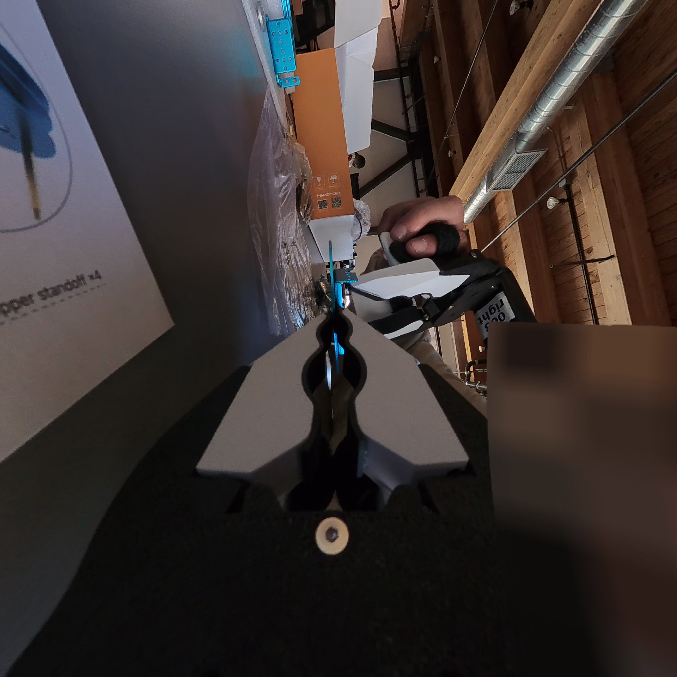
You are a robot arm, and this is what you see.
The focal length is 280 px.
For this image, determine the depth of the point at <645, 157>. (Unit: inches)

Around 96 inches

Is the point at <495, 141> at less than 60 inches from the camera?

No

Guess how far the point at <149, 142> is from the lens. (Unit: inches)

Around 4 inches

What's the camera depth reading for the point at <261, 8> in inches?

Around 11 inches

